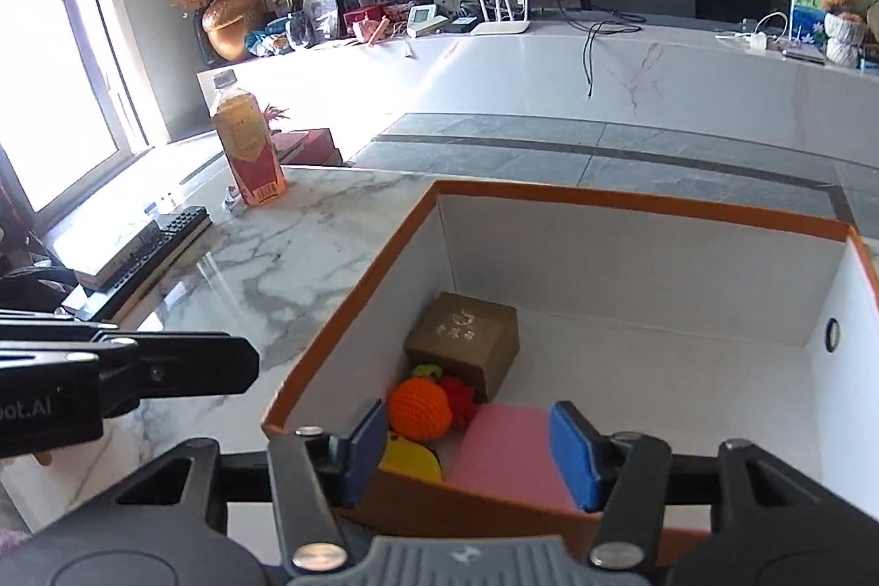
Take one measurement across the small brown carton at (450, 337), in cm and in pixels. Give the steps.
Physical size ≈ 7.3 cm
Edges: (414, 324), (513, 362)
Size in the image = sqrt((513 - 414)^2 + (362 - 324)^2) = 106 px
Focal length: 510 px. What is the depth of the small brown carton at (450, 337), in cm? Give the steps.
Distance from the camera = focal length * physical size / size in the image = 510 * 7.3 / 106 = 35.1 cm
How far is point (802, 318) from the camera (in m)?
0.30
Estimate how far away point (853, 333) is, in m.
0.24
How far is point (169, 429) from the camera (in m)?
0.36
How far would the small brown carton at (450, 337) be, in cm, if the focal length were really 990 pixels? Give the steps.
Distance from the camera = focal length * physical size / size in the image = 990 * 7.3 / 106 = 68.2 cm
